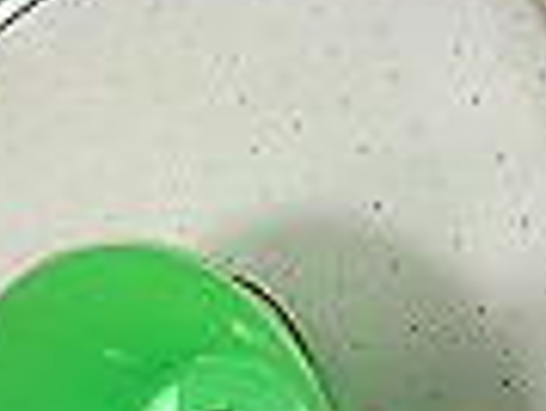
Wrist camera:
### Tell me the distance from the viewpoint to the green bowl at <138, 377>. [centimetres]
The depth is 24.7 cm.

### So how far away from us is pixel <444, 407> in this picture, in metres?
0.189 m or so.

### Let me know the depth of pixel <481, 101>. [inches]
Depth: 7.9 in.

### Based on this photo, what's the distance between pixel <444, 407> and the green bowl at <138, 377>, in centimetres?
Close to 13.1 cm.

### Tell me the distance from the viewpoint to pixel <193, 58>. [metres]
Estimated at 0.292 m.

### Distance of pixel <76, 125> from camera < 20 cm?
No

